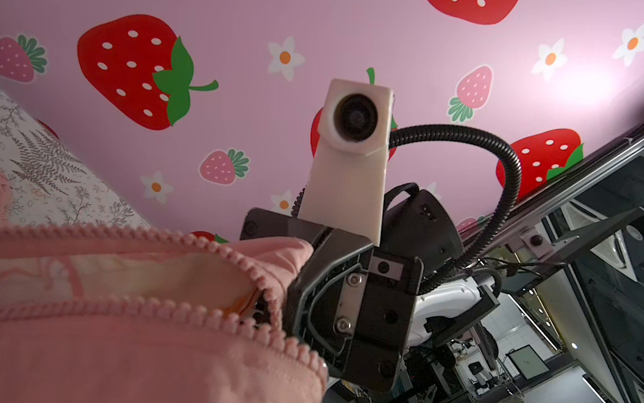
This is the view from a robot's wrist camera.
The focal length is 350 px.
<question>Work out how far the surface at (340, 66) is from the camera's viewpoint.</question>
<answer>About 62 centimetres.</answer>
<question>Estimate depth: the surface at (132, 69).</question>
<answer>About 59 centimetres.</answer>
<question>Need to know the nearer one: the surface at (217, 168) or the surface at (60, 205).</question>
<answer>The surface at (60, 205).</answer>
